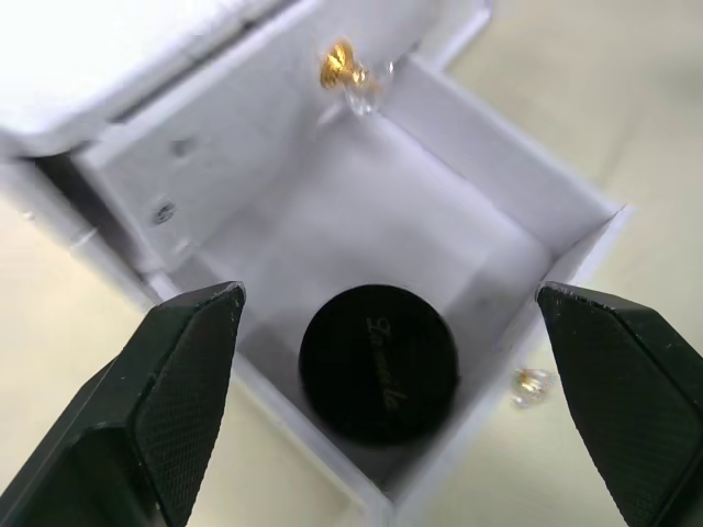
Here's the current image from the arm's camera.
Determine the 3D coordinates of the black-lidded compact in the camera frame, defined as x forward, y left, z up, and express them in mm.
(132, -8, -31)
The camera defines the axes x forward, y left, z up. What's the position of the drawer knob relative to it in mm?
(147, -5, 60)
